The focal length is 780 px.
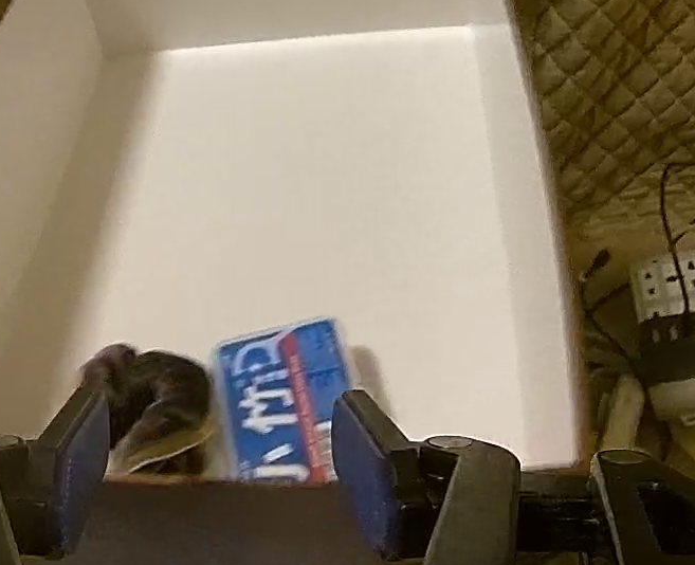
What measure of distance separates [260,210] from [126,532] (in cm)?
21.1

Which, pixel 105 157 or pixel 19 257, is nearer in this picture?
pixel 19 257

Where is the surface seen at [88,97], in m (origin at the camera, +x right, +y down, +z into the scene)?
(-0.159, -0.114, 0.463)

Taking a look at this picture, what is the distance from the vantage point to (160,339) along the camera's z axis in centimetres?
36.2

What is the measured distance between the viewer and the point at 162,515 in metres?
0.21

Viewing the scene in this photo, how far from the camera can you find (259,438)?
0.954 feet

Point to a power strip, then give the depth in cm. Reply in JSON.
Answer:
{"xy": [670, 281], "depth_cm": 65.7}

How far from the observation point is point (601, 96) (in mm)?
664

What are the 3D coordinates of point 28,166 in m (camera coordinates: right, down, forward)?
(-0.165, -0.059, 0.385)

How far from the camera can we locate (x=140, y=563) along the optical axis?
0.26m

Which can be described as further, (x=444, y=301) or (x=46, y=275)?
(x=46, y=275)

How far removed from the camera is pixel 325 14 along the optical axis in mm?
468

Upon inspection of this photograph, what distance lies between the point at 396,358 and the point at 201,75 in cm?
23.3

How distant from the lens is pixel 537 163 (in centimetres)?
26.6

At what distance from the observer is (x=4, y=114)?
35.9 cm

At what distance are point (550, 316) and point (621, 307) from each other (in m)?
0.49

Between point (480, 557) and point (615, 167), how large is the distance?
0.72 meters

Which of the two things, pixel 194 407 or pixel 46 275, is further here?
pixel 46 275
